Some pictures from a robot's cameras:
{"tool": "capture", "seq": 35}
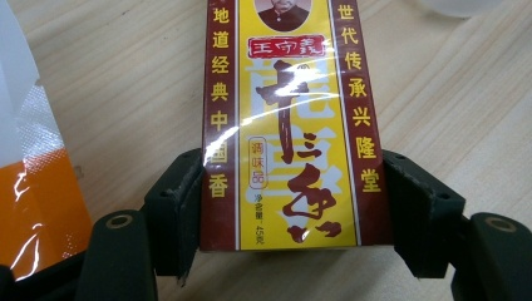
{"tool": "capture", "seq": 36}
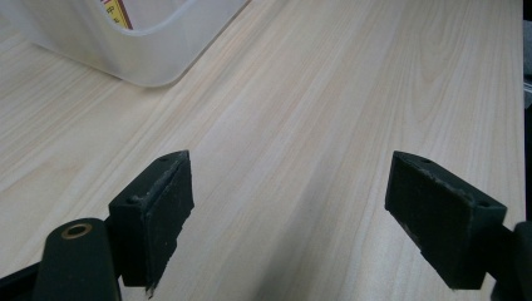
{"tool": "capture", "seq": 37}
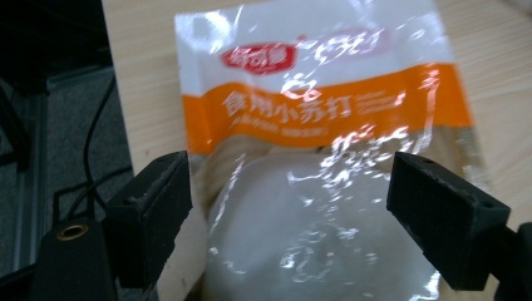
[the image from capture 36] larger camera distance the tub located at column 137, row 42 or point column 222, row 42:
point column 222, row 42
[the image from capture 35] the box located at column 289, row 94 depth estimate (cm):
8.7
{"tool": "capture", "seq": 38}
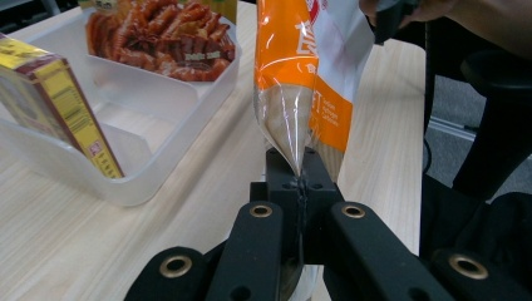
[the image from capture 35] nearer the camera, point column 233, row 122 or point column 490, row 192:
point column 233, row 122
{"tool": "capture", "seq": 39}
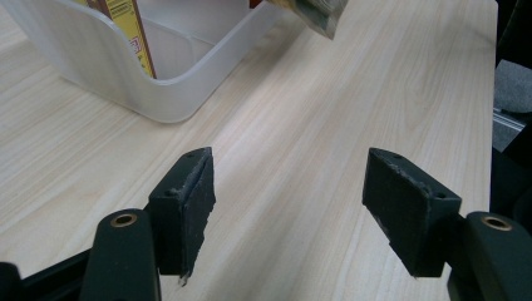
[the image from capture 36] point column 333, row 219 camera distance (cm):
14.8
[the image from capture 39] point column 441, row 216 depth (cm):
6.8
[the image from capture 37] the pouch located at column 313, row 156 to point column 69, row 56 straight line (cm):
128.2
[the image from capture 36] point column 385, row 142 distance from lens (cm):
17.6
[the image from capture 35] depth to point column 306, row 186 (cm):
7.7
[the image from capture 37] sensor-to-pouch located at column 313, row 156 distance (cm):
14.5
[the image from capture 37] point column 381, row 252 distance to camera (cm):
13.5
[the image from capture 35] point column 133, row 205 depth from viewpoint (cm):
10.8
